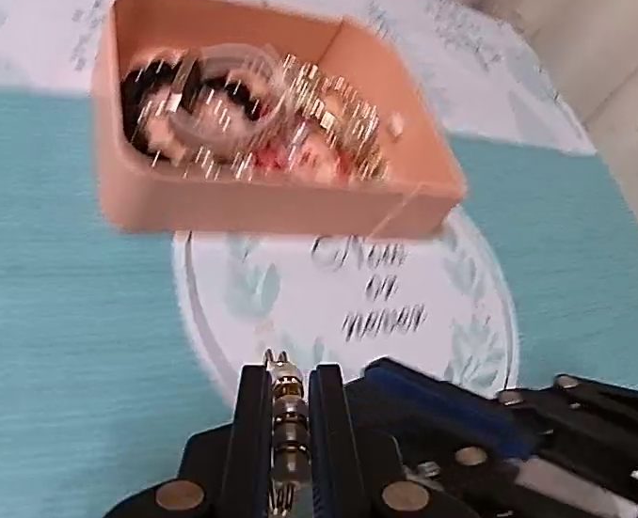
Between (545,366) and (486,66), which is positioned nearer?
(545,366)

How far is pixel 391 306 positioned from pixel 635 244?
1.035 feet

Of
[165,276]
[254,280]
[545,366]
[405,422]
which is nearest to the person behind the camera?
[405,422]

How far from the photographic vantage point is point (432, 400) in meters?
0.172

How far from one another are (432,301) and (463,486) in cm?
17.7

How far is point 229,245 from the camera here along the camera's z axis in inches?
10.47

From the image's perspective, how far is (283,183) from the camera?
0.798ft

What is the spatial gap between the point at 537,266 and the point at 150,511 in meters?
0.353

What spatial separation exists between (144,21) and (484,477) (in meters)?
0.271

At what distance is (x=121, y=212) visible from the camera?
234 mm

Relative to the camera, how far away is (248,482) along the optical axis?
83 millimetres

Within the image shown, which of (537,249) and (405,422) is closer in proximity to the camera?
(405,422)

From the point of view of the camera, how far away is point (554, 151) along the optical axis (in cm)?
48.6

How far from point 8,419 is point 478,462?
6.20 inches

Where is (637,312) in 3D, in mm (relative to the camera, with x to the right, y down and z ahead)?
(261, 45, 421)

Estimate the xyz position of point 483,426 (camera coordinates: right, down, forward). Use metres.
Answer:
(0.049, 0.050, 0.163)

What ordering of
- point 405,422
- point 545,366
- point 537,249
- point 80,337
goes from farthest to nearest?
point 537,249 > point 545,366 > point 80,337 > point 405,422

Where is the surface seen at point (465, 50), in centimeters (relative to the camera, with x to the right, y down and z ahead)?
(13.9, -19.4, 50.6)

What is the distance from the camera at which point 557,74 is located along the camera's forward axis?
26.69 inches

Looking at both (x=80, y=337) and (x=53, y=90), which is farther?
(x=53, y=90)

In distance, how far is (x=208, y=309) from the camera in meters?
0.245

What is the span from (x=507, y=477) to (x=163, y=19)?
27.5cm

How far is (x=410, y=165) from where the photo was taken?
12.93 inches
